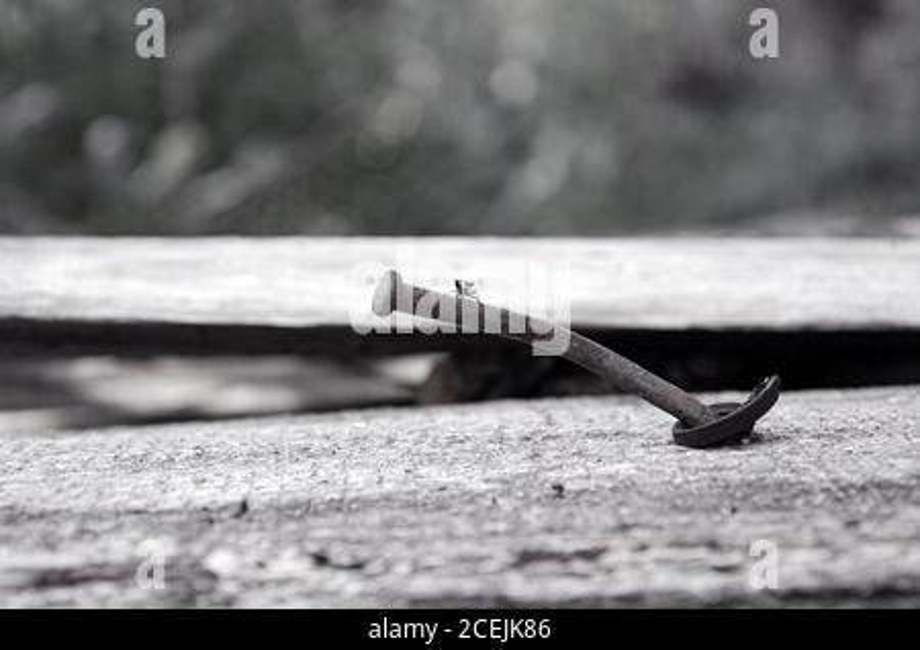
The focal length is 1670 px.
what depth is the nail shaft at 27.1 cm
